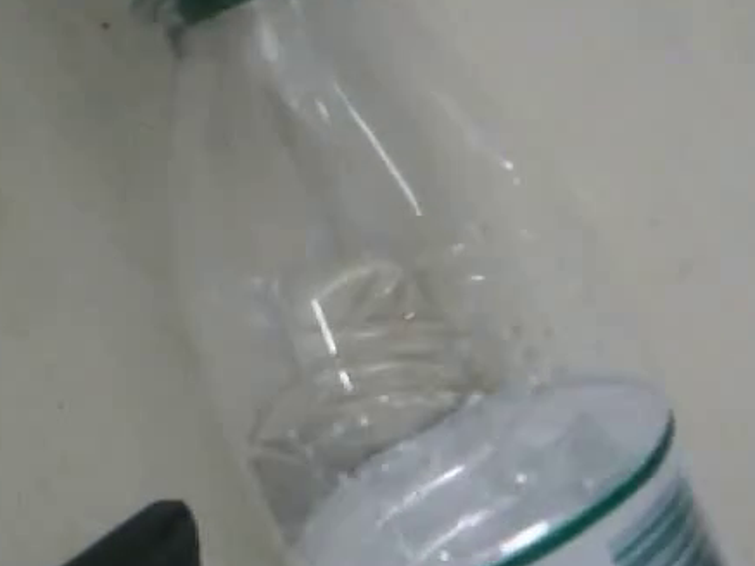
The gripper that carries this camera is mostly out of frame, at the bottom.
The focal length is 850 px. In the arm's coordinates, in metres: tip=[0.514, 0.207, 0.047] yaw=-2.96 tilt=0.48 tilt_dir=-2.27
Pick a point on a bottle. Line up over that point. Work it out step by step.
Bottle: pixel (465, 470)
Going straight down, the gripper lands at: (492, 559)
Gap right in the image ~ -0.006 m
Gap up in the image ~ 0.013 m
Image right, in the arm's axes = (cos(yaw), sin(yaw)) = (cos(-2.96), sin(-2.96)) = (-0.984, -0.181)
Image up, in the arm's axes = (-sin(yaw), cos(yaw)) = (0.181, -0.984)
Move = gap right * image right + gap up * image up = -0.006 * (-0.984, -0.181) + 0.013 * (0.181, -0.984) = (0.008, -0.012) m
New position = tip + move = (0.514, 0.207) + (0.008, -0.012) = (0.522, 0.195) m
Length of the move = sqrt(0.008**2 + (-0.012)**2) = 0.014 m
Lined up to begin with (within 0.02 m)? 0.014 < 0.02, so yes
